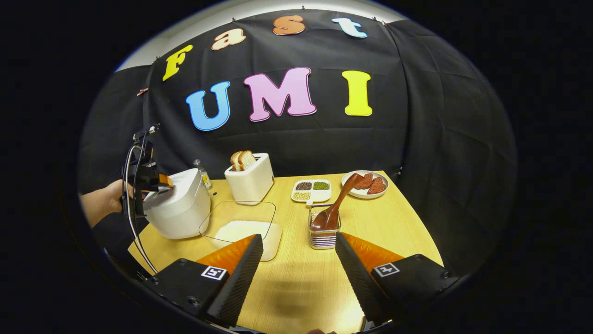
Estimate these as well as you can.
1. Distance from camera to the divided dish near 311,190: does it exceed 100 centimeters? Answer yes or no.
No
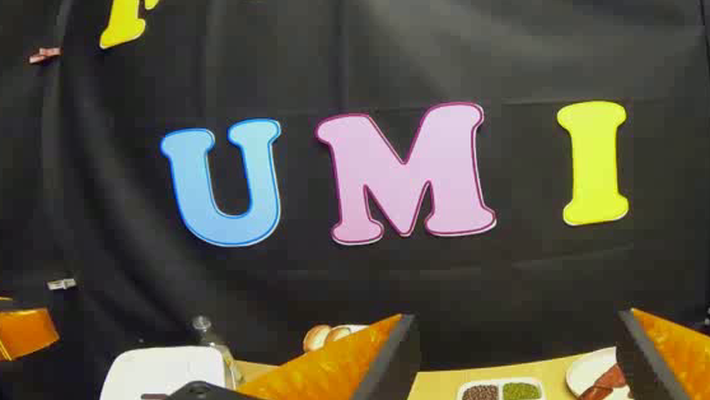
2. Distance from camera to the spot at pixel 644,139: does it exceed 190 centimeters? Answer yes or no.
No
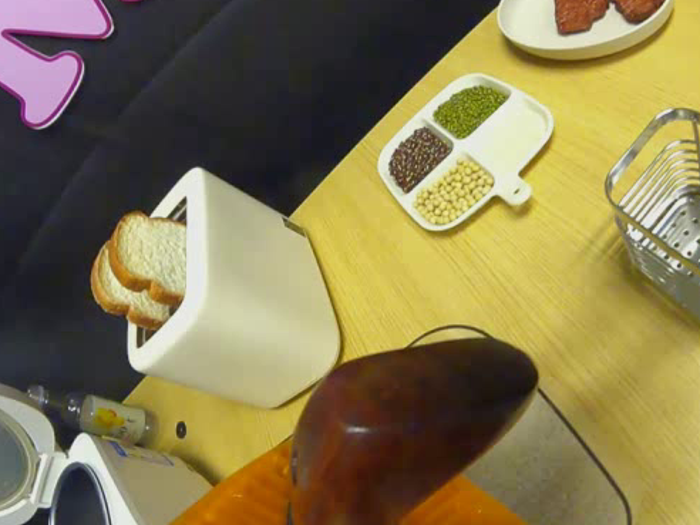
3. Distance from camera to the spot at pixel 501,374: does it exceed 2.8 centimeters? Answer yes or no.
Yes
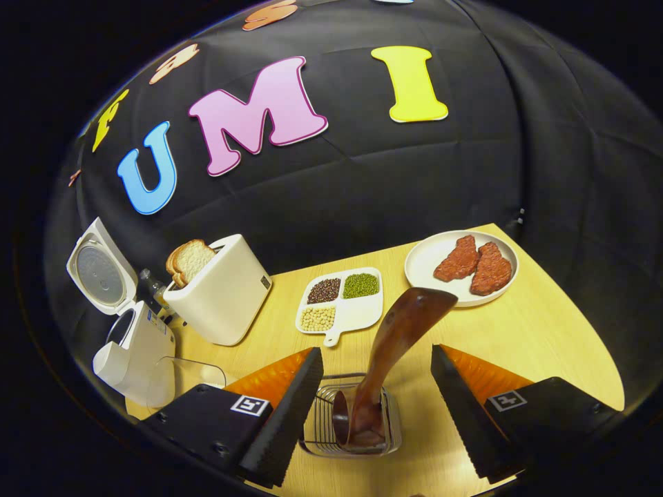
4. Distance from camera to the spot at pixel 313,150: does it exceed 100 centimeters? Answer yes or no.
No
